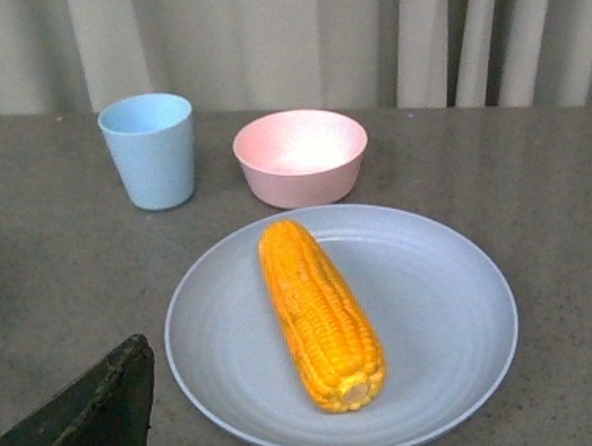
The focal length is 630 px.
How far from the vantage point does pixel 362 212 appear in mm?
494

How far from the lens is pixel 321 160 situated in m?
0.61

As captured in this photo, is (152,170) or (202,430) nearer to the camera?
(202,430)

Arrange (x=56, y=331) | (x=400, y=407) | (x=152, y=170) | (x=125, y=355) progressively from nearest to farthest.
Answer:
(x=125, y=355)
(x=400, y=407)
(x=56, y=331)
(x=152, y=170)

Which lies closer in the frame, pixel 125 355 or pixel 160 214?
pixel 125 355

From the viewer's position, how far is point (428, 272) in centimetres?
45.4

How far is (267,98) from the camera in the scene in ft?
2.36

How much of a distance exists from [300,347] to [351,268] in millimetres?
113

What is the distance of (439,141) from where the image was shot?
2.120 feet

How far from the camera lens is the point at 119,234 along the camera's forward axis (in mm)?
540

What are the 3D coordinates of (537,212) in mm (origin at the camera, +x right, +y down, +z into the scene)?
(209, -9, 526)

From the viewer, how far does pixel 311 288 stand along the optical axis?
0.39 meters

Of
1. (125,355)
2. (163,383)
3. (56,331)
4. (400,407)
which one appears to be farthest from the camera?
(56,331)

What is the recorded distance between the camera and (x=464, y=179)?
0.58m

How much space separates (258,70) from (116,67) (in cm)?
15.5

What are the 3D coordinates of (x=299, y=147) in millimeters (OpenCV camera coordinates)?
(4, -74, 620)

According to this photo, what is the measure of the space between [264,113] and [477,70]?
0.803ft

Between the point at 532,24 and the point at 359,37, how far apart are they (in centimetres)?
18.6

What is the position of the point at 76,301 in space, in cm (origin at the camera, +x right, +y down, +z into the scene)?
(-15.7, 5.6, 47.2)

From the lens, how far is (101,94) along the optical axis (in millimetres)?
728

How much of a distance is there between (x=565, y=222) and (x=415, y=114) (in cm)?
24.5

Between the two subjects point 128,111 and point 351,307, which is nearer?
point 351,307

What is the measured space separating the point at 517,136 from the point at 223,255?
14.18 inches
